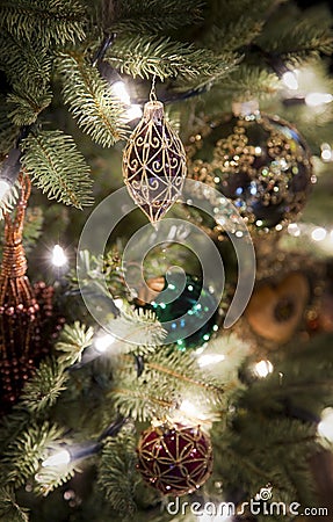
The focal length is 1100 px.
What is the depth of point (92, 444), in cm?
109.0
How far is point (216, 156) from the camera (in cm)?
109.6
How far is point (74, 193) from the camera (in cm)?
92.9
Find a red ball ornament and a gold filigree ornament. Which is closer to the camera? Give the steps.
Red ball ornament: pixel (174, 458), depth ≈ 103.6 cm
Gold filigree ornament: pixel (154, 162), depth ≈ 93.9 cm
Depths: 93.9 < 103.6
Closer to the camera: gold filigree ornament
